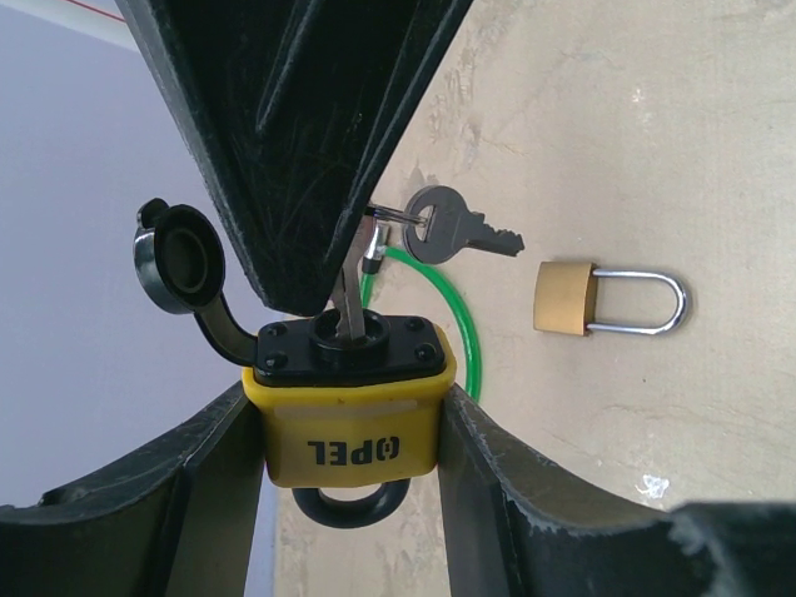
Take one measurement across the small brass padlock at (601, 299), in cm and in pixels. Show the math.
Physical size ≈ 11.1 cm
Endpoints: (534, 296), (688, 305)
Apparent size = √((688 - 534)² + (305 - 296)²) = 154 px
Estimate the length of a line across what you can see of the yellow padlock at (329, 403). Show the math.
Physical size ≈ 4.2 cm
Endpoints: (259, 409), (446, 393)
Apparent size = √((446 - 259)² + (409 - 393)²) = 188 px
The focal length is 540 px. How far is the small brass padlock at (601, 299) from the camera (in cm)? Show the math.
Distance = focal length · physical size / apparent size = 540 · 11.1 / 154 = 38.9 cm
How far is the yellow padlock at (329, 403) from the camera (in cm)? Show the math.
Distance = focal length · physical size / apparent size = 540 · 4.2 / 188 = 12.1 cm
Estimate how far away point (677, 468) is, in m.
0.362
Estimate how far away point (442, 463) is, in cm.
12.2
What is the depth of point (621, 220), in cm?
40.5
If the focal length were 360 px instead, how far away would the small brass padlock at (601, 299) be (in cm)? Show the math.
Distance = focal length · physical size / apparent size = 360 · 11.1 / 154 = 25.9 cm
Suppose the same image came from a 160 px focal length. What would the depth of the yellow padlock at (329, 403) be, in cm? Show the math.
Distance = focal length · physical size / apparent size = 160 · 4.2 / 188 = 3.6 cm
